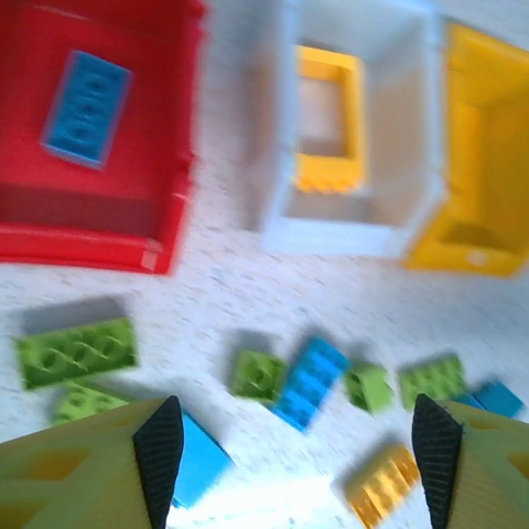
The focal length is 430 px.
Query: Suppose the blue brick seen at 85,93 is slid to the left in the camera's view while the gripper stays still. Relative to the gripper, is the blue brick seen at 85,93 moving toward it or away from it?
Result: Away from it.
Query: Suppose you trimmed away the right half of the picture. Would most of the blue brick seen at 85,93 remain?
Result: Yes.
